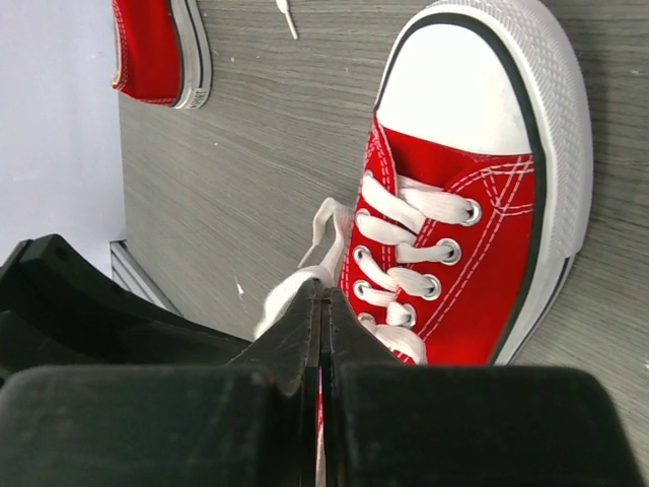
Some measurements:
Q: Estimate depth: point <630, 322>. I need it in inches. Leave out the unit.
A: 6.2
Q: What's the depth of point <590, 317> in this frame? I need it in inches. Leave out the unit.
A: 6.6
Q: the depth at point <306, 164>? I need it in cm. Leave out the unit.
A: 28.5
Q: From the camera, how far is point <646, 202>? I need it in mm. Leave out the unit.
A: 147
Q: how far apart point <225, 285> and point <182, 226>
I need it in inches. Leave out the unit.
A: 3.9
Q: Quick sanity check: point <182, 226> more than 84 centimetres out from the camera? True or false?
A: false
